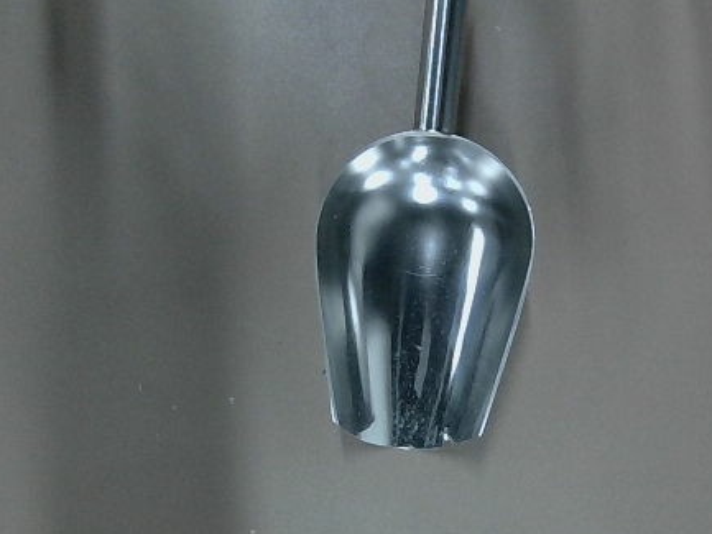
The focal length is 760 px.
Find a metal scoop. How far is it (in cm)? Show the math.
Pixel: (425, 225)
Edge pixels: (331, 191), (522, 191)
Size in the image = 522 − 331 = 191 px
Physical size ≈ 8.3 cm
Depth = focal length × physical size ÷ size in the image = 760 × 8.3 ÷ 191 = 33.0 cm
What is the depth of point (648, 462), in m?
0.379
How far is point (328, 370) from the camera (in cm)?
34.9
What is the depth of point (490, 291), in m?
0.342
